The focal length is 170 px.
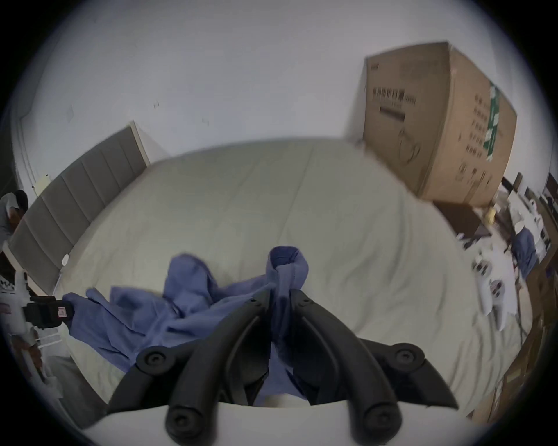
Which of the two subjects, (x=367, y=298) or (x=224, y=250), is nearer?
(x=367, y=298)

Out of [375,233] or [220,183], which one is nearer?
[375,233]

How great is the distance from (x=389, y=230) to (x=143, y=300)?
1.730 feet

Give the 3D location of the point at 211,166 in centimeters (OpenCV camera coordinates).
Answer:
(-29.7, -25.2, 66.2)

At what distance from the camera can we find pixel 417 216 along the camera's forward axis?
1.122 ft

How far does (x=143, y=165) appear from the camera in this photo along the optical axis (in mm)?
922

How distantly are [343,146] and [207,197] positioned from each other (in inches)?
26.07

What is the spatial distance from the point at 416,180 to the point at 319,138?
0.590 meters

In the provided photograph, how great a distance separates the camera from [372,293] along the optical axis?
0.230 metres

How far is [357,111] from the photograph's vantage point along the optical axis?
718mm

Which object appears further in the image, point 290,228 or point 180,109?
point 180,109

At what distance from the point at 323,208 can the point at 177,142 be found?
3.516 feet

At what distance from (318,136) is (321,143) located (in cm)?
12.8

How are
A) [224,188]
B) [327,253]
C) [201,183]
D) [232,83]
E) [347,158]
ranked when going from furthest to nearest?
[232,83] > [347,158] > [201,183] > [224,188] > [327,253]

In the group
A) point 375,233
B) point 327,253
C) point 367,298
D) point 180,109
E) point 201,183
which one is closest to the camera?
point 367,298

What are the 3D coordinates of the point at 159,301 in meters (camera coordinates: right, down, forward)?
(-0.207, 0.136, 0.219)

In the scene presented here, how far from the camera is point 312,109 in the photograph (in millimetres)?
748

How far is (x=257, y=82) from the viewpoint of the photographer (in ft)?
2.150

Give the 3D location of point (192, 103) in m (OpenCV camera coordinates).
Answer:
(-0.511, -0.714, 0.724)

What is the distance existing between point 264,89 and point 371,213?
0.812m

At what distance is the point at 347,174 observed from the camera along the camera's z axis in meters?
0.503

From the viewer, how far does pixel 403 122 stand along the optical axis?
40.6cm

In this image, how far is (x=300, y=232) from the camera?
1.120 feet
